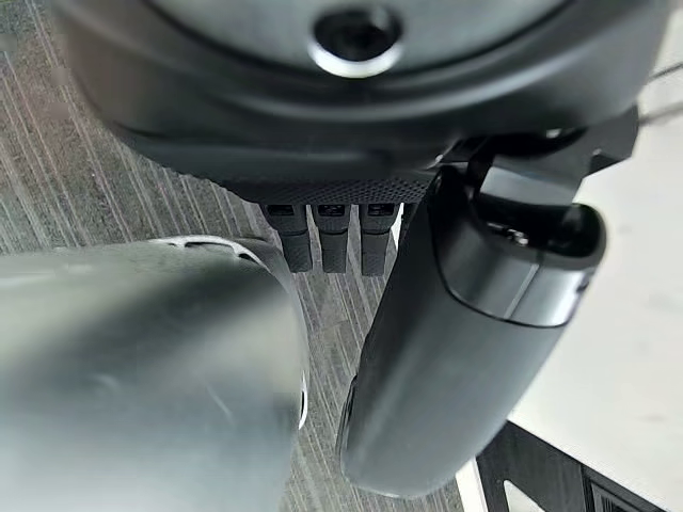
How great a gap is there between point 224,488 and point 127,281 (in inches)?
2.17

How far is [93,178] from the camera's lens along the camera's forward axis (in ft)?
1.577

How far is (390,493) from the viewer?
10.1cm

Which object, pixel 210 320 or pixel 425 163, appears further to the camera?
pixel 210 320

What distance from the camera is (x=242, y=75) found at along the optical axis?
0.142ft

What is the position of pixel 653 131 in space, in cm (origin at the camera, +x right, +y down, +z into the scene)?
(21.5, -9.9, 23.1)

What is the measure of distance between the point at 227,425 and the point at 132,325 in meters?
0.031

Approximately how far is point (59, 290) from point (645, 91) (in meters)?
0.341

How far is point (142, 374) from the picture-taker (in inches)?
2.54

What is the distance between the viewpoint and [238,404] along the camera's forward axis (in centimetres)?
8.1

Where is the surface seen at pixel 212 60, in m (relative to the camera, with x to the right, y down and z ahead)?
(-0.019, -0.027, 0.042)

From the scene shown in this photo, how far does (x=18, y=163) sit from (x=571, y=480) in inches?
34.92

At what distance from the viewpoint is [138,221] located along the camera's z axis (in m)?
0.507

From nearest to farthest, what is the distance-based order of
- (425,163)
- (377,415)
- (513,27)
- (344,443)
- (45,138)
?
1. (513,27)
2. (425,163)
3. (377,415)
4. (344,443)
5. (45,138)

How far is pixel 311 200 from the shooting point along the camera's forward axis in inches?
4.44

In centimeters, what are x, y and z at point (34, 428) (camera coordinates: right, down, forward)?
(-4.9, 2.4, 4.8)

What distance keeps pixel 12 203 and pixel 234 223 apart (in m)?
0.299

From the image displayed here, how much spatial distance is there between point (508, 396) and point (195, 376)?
0.070 m

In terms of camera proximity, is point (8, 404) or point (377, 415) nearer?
point (8, 404)

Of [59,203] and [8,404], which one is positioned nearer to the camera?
[8,404]

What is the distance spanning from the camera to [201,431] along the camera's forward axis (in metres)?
0.069

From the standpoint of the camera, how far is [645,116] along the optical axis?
231mm

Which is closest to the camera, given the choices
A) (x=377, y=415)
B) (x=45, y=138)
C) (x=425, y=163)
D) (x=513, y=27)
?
(x=513, y=27)
